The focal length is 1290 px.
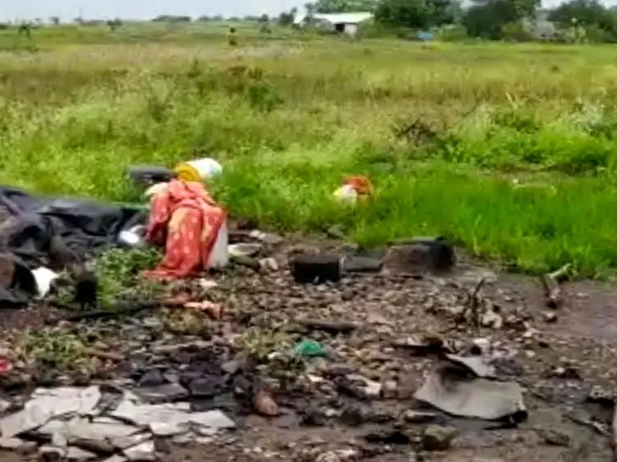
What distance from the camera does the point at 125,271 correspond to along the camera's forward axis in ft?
25.5

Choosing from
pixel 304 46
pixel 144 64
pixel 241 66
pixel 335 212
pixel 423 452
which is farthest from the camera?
pixel 304 46

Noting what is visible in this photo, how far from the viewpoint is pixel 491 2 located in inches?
1898

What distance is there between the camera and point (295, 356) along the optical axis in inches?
244

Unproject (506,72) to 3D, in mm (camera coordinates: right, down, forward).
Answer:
(3377, -2711, 22373)

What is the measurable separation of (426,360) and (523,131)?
7473 mm

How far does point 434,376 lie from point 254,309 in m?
1.56

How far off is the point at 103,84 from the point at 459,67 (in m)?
7.59

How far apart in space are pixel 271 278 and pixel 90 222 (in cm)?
144

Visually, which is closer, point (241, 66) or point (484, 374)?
point (484, 374)

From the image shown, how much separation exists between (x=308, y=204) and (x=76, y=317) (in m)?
3.28

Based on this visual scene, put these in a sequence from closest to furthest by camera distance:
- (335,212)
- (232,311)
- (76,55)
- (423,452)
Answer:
(423,452), (232,311), (335,212), (76,55)

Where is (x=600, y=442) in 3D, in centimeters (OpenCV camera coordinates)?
(122, 88, 541)

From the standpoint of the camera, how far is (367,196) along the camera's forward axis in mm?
9919

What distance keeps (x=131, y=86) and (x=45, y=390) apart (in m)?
10.6

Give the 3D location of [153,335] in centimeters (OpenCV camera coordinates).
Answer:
(-80, 54, 657)

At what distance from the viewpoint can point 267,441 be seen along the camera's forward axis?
5226 millimetres

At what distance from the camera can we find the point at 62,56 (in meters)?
29.8

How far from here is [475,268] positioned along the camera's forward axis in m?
8.47

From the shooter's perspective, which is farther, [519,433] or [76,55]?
[76,55]

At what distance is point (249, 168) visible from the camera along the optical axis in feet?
36.2

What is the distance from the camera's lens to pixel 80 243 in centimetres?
832

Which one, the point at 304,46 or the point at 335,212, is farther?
the point at 304,46
